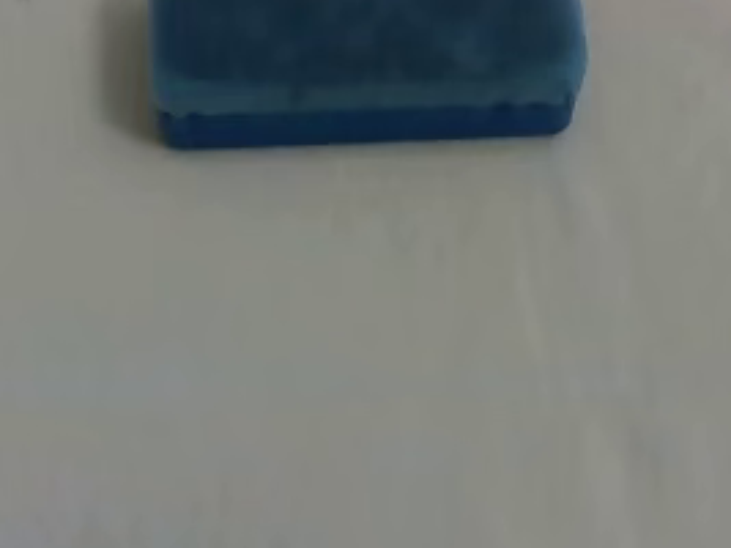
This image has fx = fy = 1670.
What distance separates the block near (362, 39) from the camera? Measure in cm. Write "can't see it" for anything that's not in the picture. 43.2 cm
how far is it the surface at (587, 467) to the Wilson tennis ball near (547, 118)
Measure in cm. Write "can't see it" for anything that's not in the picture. can't see it
